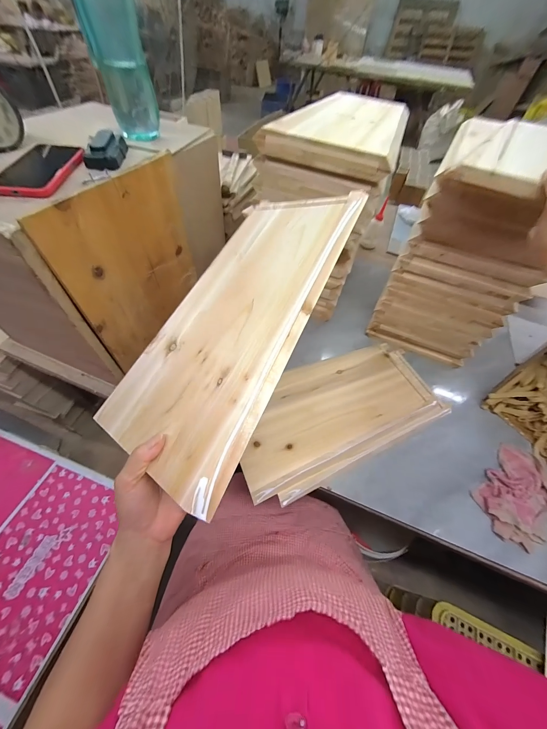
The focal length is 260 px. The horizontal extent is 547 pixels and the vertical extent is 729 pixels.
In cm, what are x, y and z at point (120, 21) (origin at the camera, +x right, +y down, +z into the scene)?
(-23.2, -52.1, 39.3)

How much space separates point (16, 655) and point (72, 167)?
92.2 centimetres

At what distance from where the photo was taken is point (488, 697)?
5.91 inches

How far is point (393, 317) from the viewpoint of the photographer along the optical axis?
649 mm

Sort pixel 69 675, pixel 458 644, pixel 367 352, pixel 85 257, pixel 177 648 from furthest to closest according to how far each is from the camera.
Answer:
pixel 367 352
pixel 85 257
pixel 69 675
pixel 177 648
pixel 458 644

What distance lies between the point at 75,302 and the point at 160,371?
19.2 cm

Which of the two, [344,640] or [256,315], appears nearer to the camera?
[344,640]

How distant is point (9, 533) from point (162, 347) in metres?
0.699

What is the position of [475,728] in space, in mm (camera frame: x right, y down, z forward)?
(114, 205, 145)

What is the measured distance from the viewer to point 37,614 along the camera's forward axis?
1.822 feet

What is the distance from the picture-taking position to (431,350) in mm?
673

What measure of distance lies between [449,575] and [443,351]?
794mm

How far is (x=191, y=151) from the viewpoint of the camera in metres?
0.515

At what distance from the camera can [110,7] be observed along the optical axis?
1.251ft

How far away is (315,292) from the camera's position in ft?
1.057

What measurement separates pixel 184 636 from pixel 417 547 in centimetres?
102.9

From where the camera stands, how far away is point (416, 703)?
16.4cm

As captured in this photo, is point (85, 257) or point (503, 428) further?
point (503, 428)

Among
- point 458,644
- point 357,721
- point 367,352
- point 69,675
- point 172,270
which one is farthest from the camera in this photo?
point 367,352

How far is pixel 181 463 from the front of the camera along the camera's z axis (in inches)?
10.66

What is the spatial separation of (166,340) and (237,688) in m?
0.349

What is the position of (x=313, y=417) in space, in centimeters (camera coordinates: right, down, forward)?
(8.5, 11.2, 54.9)

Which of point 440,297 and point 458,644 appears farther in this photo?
point 440,297
